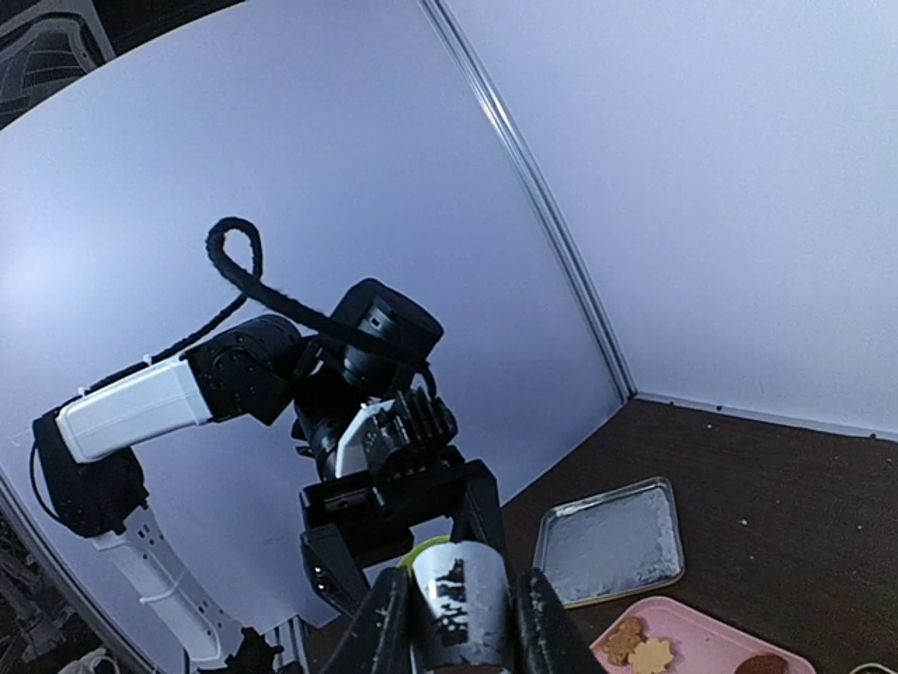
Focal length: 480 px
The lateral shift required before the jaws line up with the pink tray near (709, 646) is 23.0 centimetres right.
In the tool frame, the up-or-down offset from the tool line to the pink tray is 30.7 centimetres down.
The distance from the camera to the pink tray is 32.8 centimetres.
